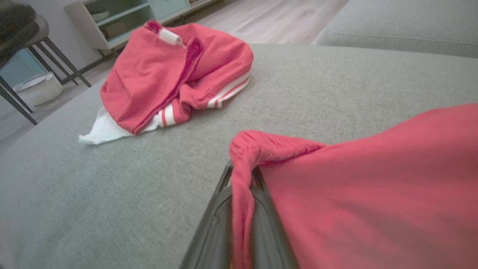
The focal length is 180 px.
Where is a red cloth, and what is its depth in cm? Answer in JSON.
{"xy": [165, 74], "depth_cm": 24.6}
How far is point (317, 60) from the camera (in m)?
0.245
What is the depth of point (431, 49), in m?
0.328
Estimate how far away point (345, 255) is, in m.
0.098
